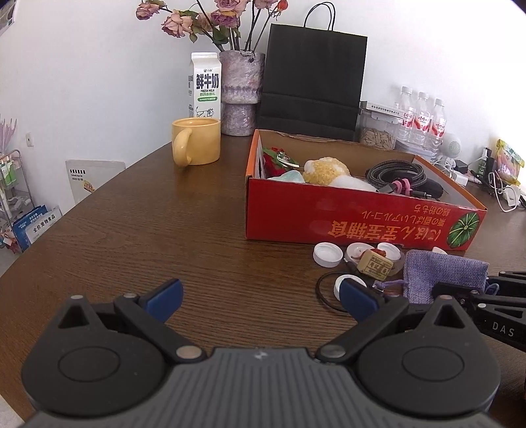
The yellow mug vs the white bottle cap at (327, 254): smaller in real life is the white bottle cap.
In distance from the camera, the red cardboard box at (282, 211) compared with the yellow mug is closer.
Since the white bottle cap at (327, 254) won't move, the yellow mug must go to the right in the image to meet it.
